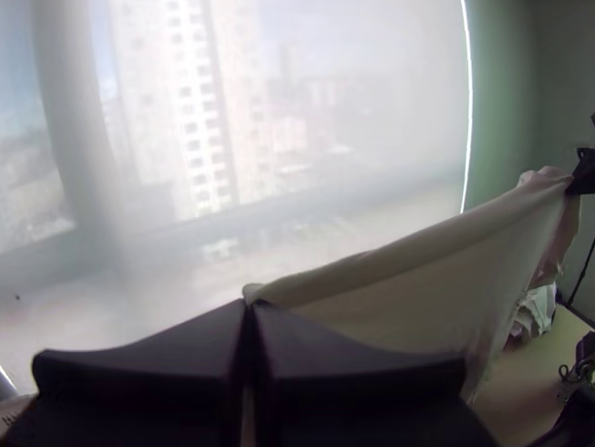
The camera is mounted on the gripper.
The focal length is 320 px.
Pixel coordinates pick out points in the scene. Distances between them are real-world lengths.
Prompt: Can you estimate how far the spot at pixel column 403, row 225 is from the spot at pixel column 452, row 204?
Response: 29 cm

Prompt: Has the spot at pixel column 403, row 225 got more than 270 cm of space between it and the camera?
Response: no

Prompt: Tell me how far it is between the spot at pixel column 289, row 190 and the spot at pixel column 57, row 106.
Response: 62 cm

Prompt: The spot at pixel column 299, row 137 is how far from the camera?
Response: 80 cm

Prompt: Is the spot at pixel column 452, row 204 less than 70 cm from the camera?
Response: no

